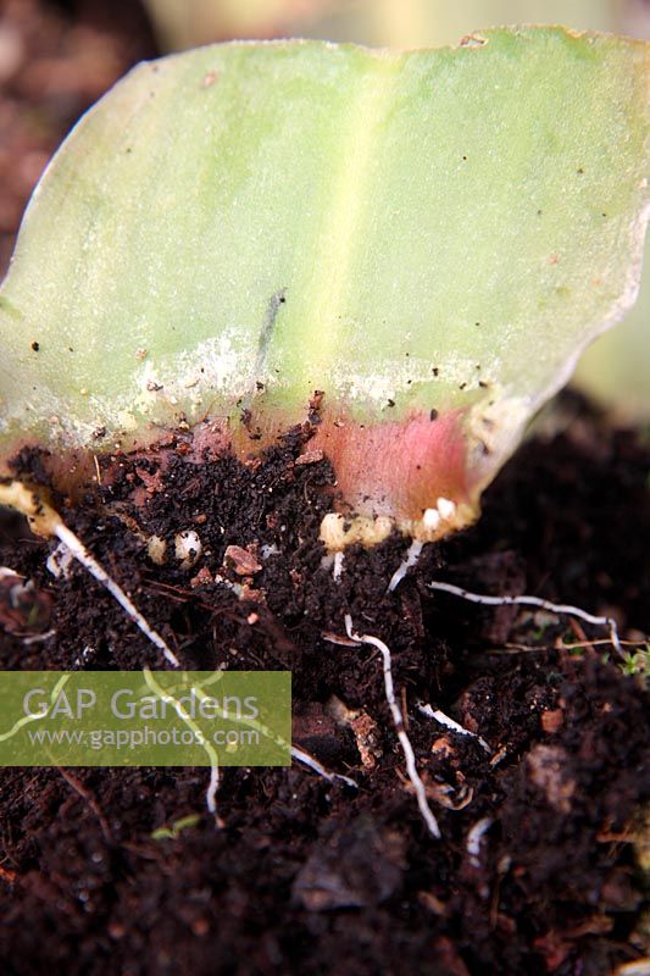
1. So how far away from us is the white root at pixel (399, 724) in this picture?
11.0 cm.
